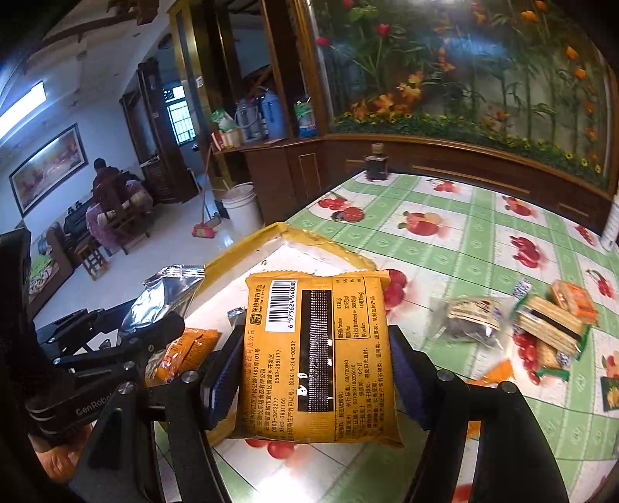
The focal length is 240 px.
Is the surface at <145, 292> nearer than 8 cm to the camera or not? No
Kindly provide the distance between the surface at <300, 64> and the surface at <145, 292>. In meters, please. 1.696 m
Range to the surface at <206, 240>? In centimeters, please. 209.1 cm
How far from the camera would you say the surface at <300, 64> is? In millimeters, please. 1165 mm
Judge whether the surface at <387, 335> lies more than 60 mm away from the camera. Yes
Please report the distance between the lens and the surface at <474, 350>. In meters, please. 0.199 m
